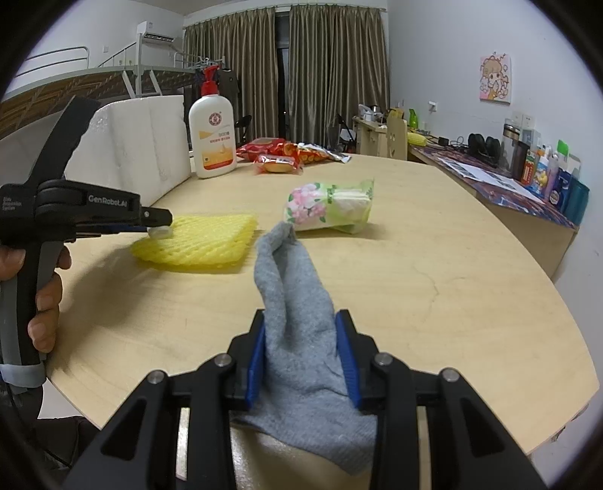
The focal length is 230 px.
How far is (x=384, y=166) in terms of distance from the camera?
1.389 feet

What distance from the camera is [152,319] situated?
0.13m

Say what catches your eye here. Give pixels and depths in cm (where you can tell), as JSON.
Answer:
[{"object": "flowered tissue pack", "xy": [328, 205], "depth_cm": 18.8}, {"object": "net", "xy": [199, 241]}, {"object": "grey sock", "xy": [297, 313], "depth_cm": 11.7}, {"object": "cluttered side bench", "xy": [502, 196]}]

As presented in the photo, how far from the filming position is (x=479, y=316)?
12.6cm

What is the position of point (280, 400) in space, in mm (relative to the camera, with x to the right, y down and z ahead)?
(-9, 61, 85)

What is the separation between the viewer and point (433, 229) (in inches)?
8.77

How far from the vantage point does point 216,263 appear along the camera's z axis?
0.17 meters

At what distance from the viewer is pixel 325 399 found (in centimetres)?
8.5

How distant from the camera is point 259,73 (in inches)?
105.28

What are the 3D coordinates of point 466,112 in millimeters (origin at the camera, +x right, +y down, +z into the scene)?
(1055, -930, 977)

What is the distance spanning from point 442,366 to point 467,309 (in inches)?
2.26

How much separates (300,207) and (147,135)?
0.824 ft

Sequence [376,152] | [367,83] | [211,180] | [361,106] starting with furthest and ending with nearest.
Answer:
[367,83], [361,106], [376,152], [211,180]

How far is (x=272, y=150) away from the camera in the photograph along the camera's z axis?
0.42 metres

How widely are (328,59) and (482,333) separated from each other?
12.419 feet

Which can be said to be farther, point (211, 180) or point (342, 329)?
point (211, 180)

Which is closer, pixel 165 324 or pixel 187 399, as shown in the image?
pixel 187 399

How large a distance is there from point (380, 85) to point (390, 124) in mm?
2674
